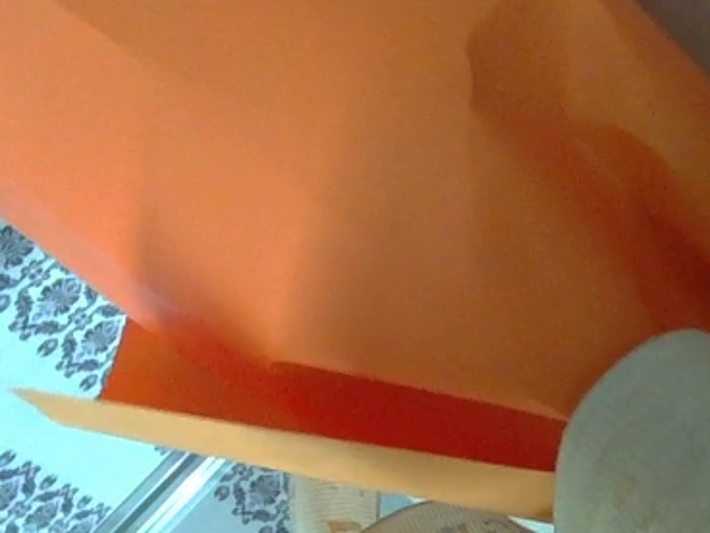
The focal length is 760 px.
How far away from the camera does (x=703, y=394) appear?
7.0 centimetres

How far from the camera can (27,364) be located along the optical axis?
20.53 inches

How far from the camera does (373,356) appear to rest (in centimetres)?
8.8

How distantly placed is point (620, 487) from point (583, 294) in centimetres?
2.3

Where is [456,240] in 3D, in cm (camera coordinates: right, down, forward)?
(1.1, -0.3, 8.1)

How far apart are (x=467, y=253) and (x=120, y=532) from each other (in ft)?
2.307

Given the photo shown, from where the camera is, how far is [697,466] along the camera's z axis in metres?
0.068

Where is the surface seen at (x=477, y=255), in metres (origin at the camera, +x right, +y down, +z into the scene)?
(0.013, -0.001, 0.082)

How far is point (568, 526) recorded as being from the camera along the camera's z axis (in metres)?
0.077

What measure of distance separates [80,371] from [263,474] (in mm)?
233

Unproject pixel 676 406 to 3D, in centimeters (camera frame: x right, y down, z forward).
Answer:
(3.1, 1.4, 7.1)

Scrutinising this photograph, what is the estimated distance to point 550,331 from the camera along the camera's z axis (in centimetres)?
8.4

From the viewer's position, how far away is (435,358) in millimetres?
86

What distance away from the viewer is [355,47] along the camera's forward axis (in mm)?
82

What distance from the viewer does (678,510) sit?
0.068 meters
